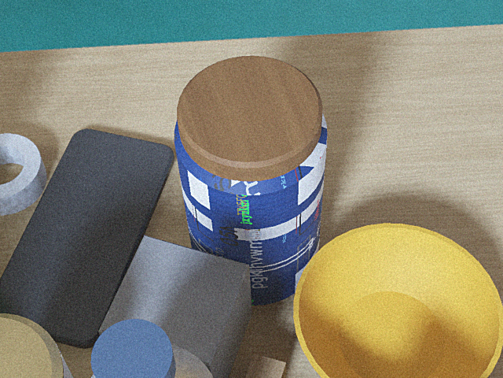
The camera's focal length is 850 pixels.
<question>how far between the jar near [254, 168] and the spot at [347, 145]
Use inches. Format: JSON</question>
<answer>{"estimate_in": 7.7}</answer>
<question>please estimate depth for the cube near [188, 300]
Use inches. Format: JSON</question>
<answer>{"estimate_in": 17.7}</answer>
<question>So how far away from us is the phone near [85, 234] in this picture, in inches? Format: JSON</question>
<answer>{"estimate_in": 21.2}</answer>
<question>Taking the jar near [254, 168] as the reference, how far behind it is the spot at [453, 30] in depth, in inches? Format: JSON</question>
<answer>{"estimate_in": 9.5}</answer>
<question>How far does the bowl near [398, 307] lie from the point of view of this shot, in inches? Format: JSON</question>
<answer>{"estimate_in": 20.0}</answer>
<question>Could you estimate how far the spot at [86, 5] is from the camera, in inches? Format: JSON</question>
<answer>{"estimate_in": 76.6}</answer>
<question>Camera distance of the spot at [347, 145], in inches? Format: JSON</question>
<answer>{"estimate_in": 23.0}</answer>
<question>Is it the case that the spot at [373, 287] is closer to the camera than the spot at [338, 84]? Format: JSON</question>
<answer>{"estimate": true}</answer>
